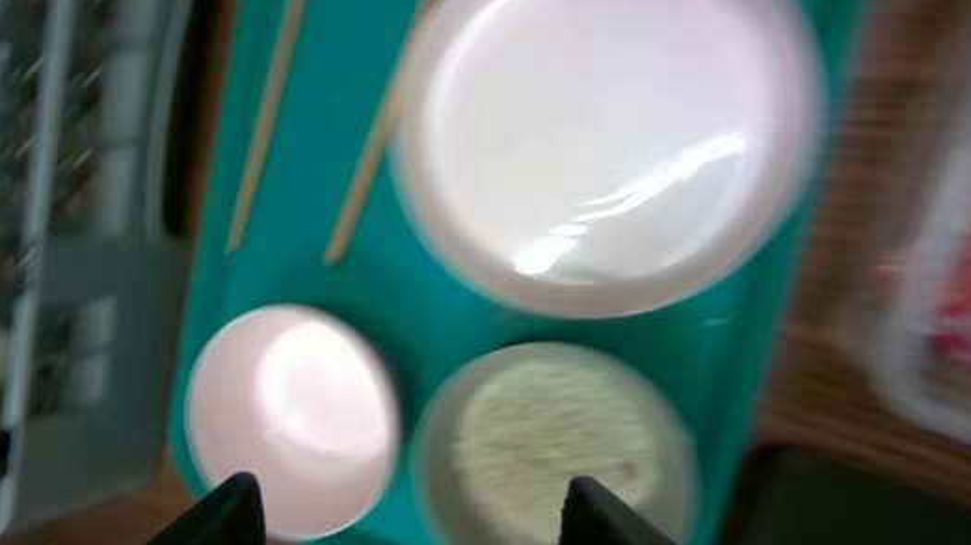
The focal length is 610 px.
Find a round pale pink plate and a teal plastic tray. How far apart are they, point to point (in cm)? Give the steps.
Round pale pink plate: at (292, 406), depth ≈ 33.7 cm
Teal plastic tray: at (428, 322), depth ≈ 33.0 cm
Difference across the image ≈ 8.9 cm
Depth difference = 33.7 − 33.0 = 0.7 cm
Distance = √(difference across the image² + depth difference²) = √(8.9² + 0.7²) = 8.9 cm
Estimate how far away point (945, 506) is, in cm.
25.8
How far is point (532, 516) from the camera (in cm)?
30.1
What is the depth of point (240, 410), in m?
0.337
